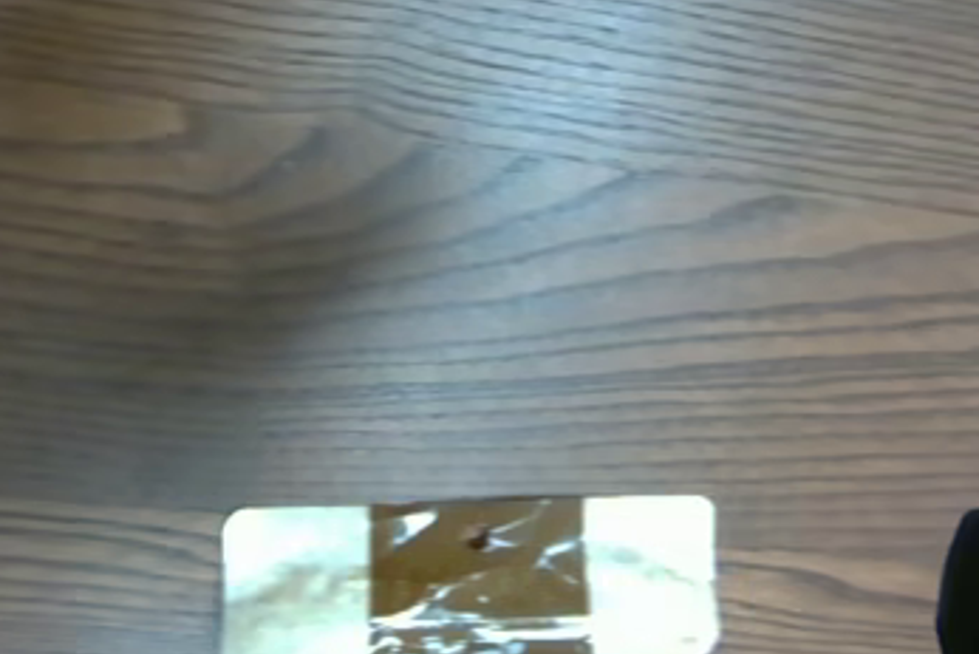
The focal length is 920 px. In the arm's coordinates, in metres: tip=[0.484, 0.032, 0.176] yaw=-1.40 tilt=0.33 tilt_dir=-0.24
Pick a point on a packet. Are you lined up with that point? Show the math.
Packet: pixel (459, 621)
Where the gripper would land: (355, 258)
Offset right in the image ≈ 0.031 m
Offset up in the image ≈ -0.111 m
Image right, in the arm's axes = (cos(yaw), sin(yaw)) = (cos(-1.40), sin(-1.40)) = (0.170, -0.985)
Image up, in the arm's axes = (-sin(yaw), cos(yaw)) = (0.985, 0.170)
Move = offset right · image right + offset up · image up = 0.031 · (0.170, -0.985) + (-0.111) · (0.985, 0.170) = (-0.104, -0.049) m
Goal = tip + move = (0.484, 0.032) + (-0.104, -0.049) = (0.380, -0.017) m
Length of the move = √((-0.104)² + (-0.049)²) = 0.115 m
Lined up (within 0.02 m)? 0.115 ≥ 0.02, so no
